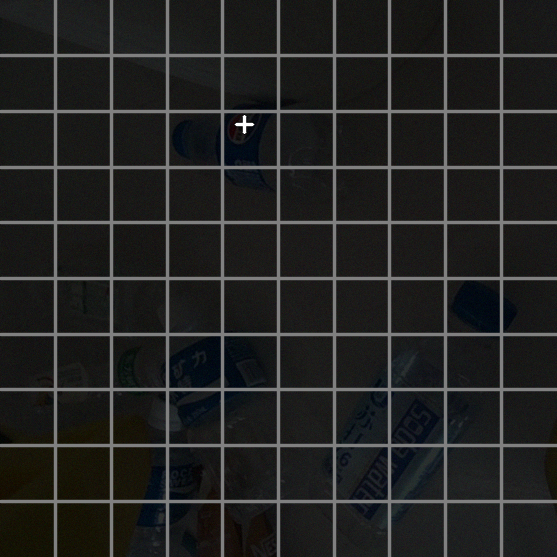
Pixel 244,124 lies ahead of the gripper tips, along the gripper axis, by 24.5 cm.
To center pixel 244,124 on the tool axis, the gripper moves 6.5 cm to the left and 1.4 cm up.
